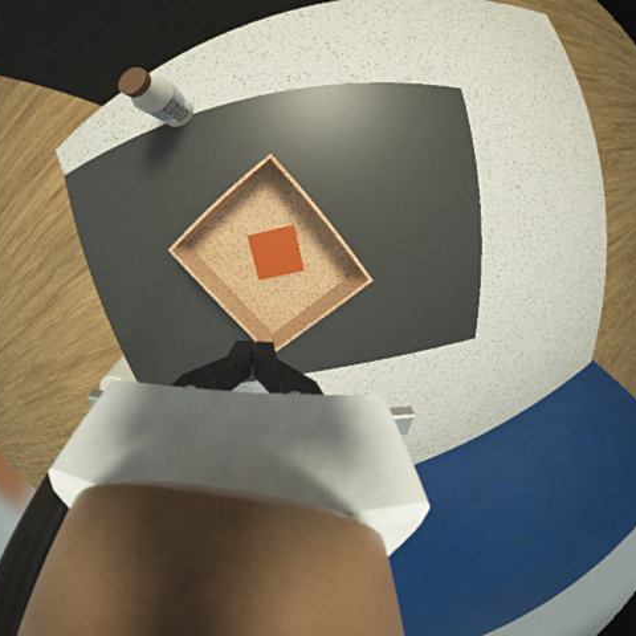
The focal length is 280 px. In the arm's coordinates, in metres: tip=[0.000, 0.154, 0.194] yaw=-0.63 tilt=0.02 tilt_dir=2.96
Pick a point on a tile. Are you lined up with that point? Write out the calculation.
Tile: pixel (276, 252)
Going straight down, the gripper lands at: (274, 255)
Gap right in the image ≈ 0.001 m
Gap up in the image ≈ 0.005 m
Image right, in the arm's axes = (cos(yaw), sin(yaw)) = (cos(-0.63), sin(-0.63)) = (0.808, -0.589)
Image up, in the arm's axes = (-sin(yaw), cos(yaw)) = (0.589, 0.808)
Move = gap right × image right + gap up × image up = 0.001 × (0.808, -0.589) + 0.005 × (0.589, 0.808) = (0.004, 0.003) m
New position = tip + move = (0.000, 0.154) + (0.004, 0.003) = (0.004, 0.157) m
Length of the move = √(0.004² + 0.003²) = 0.005 m
Lined up (within 0.02 m)? 0.005 < 0.02, so yes
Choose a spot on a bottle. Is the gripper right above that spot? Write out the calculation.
Bottle: pixel (157, 97)
Going straight down, the gripper lands at: (274, 255)
Gap right in the image ≈ -0.122 m
Gap up in the image ≈ 0.188 m
Image right, in the arm's axes = (cos(yaw), sin(yaw)) = (cos(-0.63), sin(-0.63)) = (0.808, -0.589)
Image up, in the arm's axes = (-sin(yaw), cos(yaw)) = (0.589, 0.808)
Move = gap right × image right + gap up × image up = -0.122 × (0.808, -0.589) + 0.188 × (0.589, 0.808) = (0.012, 0.224) m
New position = tip + move = (0.000, 0.154) + (0.012, 0.224) = (0.012, 0.378) m
Length of the move = √(0.012² + 0.224²) = 0.224 m
Lined up (within 0.02 m)? 0.224 ≥ 0.02, so no
